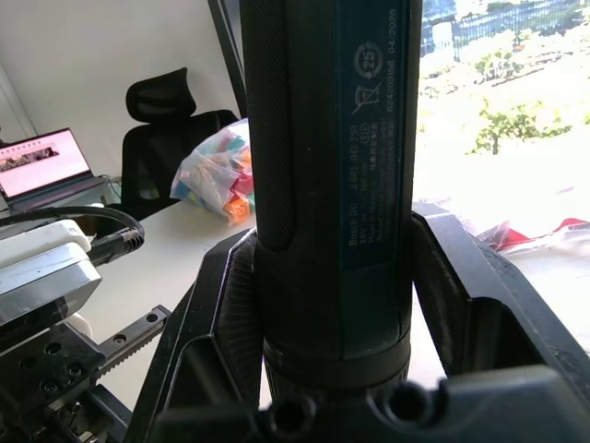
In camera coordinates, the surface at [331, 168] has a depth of 6.6 centimeters.
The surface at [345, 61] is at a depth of 6.1 centimeters.
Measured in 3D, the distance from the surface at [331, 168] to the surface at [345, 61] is 1.8 centimeters.
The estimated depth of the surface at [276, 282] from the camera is 7.8 centimeters.
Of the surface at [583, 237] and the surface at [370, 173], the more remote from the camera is the surface at [583, 237].
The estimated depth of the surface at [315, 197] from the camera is 6.8 centimeters.
